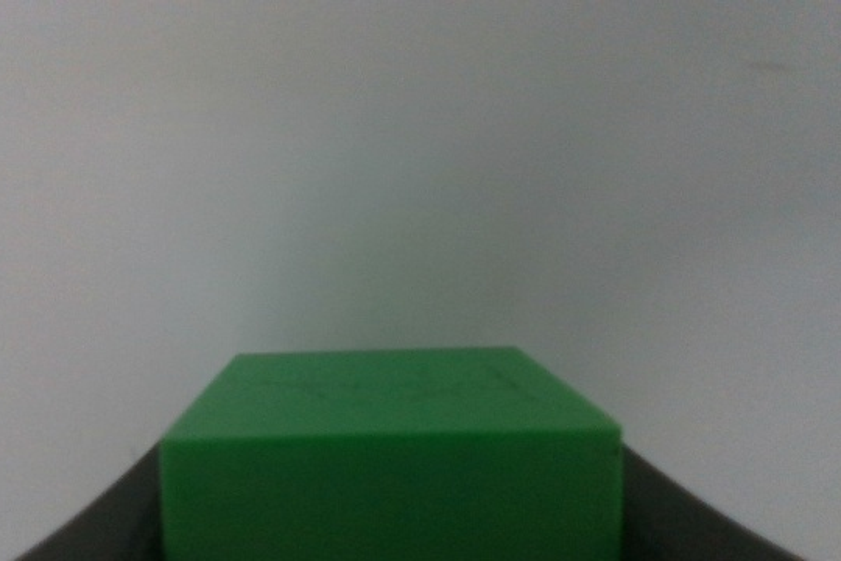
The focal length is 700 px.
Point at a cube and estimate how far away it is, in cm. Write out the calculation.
Position in the image: (393, 452)
Endpoints: (161, 454), (622, 454)
Apparent span = 622 - 161 = 461 px
Physical span ≈ 5.7 cm
Depth = focal length · physical span / apparent span = 700 · 5.7 / 461 = 8.7 cm
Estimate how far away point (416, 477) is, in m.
0.086
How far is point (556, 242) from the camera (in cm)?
15.8
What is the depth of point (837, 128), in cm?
16.1
